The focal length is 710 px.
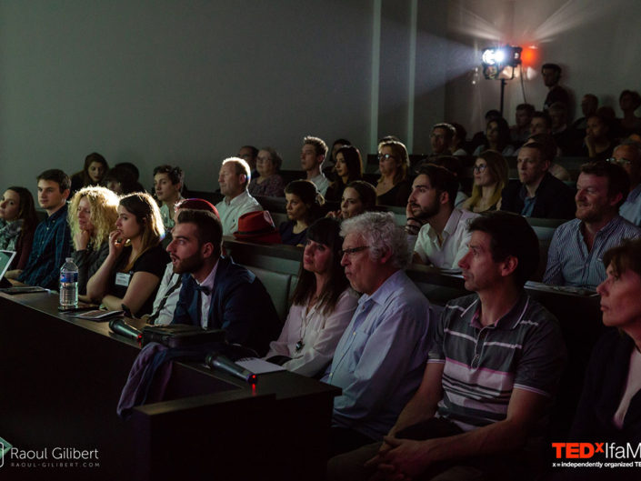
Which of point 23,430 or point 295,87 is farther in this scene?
point 295,87

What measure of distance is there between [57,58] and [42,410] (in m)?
5.11

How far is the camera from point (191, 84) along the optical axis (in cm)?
789

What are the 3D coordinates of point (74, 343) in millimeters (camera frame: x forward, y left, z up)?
(2566, 885, -369)

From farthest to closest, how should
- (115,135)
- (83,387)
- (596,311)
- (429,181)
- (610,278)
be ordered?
(115,135) → (429,181) → (83,387) → (596,311) → (610,278)

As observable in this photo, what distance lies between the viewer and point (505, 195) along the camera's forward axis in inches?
189

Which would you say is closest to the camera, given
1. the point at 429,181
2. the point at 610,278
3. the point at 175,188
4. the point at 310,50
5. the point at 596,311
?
the point at 610,278

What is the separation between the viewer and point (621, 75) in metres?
8.68

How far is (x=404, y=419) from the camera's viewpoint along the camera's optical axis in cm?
206

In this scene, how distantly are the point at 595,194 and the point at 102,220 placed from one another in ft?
8.33

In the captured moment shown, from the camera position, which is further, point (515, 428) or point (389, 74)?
point (389, 74)

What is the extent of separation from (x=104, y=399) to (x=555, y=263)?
2.07 meters

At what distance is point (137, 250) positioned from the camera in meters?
3.56

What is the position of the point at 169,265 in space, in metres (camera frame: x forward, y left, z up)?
(3.30, 0.70, -0.12)

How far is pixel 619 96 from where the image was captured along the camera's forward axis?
28.1 ft

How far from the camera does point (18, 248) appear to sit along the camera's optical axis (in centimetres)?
501

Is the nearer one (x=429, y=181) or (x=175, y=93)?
(x=429, y=181)

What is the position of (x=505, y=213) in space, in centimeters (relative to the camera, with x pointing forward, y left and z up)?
(204, -53, 8)

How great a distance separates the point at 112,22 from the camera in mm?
7336

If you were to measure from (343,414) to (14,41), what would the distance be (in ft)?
19.8

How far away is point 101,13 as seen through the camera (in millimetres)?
7262

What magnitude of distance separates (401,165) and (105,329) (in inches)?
144

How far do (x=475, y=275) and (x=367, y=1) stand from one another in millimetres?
7824
